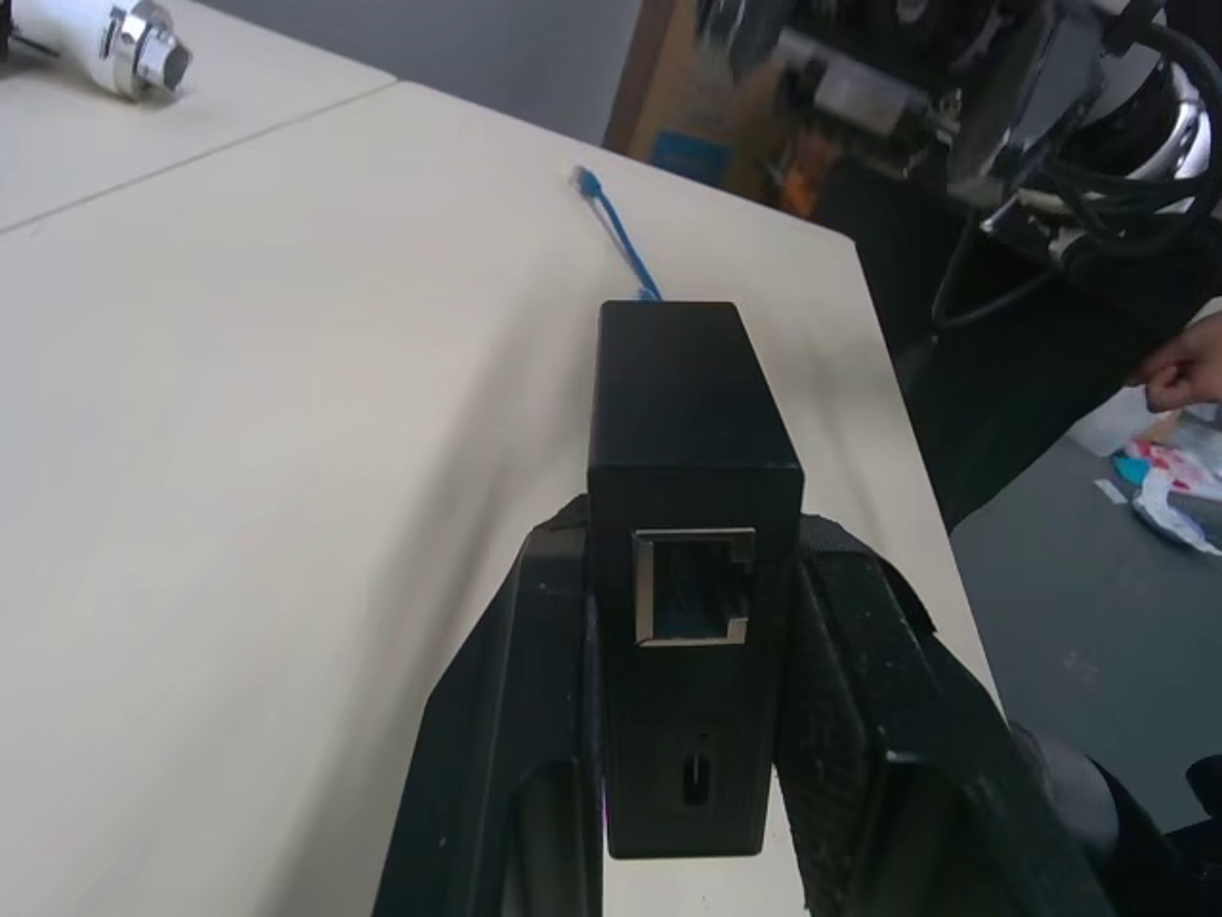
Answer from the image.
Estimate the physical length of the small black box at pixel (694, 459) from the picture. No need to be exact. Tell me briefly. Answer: The real-world length of the small black box at pixel (694, 459) comes to approximately 7 cm.
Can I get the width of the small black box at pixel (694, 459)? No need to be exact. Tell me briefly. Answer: The estimated width of the small black box at pixel (694, 459) is 2 cm.
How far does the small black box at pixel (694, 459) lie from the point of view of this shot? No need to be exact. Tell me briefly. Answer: The small black box at pixel (694, 459) has a depth from the camera of 7 cm.
